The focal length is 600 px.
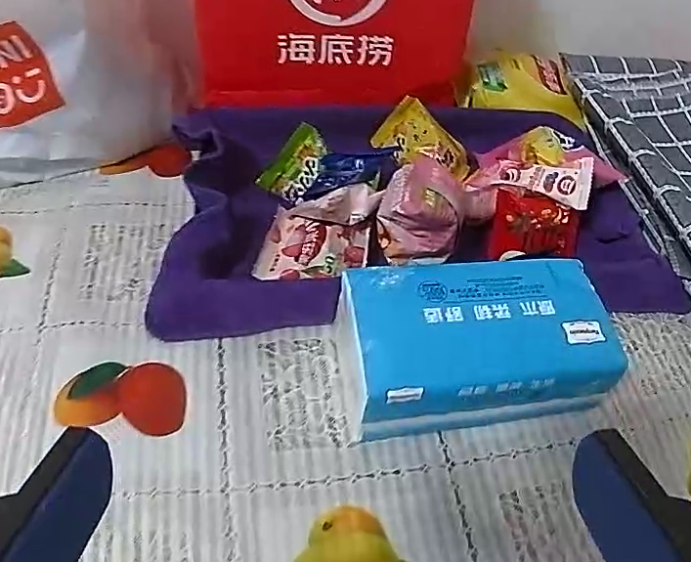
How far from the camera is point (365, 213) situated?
15.97 inches

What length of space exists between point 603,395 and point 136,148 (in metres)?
0.411

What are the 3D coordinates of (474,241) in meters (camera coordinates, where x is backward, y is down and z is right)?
(-0.446, -0.029, 0.097)

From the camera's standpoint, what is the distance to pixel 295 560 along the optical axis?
280mm

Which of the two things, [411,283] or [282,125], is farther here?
[282,125]

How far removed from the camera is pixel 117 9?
15.91 inches

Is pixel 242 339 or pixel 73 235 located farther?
pixel 73 235

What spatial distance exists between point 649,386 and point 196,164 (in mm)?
350

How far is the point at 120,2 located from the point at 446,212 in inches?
11.70

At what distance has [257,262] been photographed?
0.394 m

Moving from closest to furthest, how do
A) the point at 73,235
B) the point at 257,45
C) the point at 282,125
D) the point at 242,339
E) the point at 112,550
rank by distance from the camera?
1. the point at 112,550
2. the point at 242,339
3. the point at 73,235
4. the point at 257,45
5. the point at 282,125

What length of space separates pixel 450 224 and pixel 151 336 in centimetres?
20.2

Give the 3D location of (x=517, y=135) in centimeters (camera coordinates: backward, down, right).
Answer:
(-53.3, -13.5, 16.0)

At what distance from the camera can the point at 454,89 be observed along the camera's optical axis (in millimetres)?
515

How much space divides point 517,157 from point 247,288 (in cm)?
25.2

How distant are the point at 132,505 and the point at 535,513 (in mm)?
219

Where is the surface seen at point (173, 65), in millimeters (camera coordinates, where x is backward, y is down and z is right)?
(-494, -190, -152)

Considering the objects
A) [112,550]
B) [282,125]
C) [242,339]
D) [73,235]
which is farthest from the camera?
[282,125]

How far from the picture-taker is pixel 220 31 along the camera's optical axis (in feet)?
1.466

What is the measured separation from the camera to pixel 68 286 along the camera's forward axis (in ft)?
1.277

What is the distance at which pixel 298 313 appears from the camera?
0.372 m

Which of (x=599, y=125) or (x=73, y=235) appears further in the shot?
(x=599, y=125)

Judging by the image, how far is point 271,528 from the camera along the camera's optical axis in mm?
291
